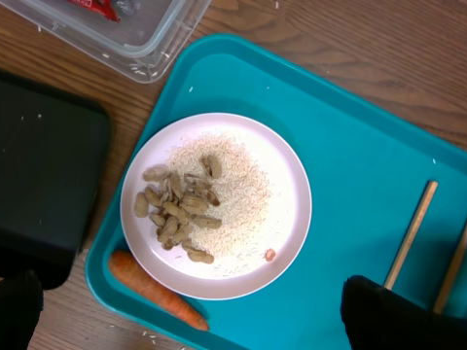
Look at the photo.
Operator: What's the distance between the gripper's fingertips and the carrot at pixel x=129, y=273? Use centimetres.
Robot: About 23.4 cm
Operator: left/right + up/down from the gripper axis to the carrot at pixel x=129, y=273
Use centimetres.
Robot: Left: 6.1 cm / down: 15.2 cm
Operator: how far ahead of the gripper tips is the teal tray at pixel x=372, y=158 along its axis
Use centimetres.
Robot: About 22.6 cm
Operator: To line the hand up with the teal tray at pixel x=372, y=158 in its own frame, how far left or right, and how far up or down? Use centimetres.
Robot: Right: 18.4 cm / down: 5.4 cm
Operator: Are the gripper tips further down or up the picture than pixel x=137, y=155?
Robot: Down
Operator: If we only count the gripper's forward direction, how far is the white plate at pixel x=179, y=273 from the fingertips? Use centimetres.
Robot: About 18.1 cm
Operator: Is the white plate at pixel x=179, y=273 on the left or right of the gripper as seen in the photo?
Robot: Left
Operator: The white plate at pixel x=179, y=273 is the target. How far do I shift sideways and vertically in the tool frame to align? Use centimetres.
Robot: Left: 1.3 cm / down: 16.5 cm
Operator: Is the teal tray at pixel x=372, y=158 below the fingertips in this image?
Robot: No
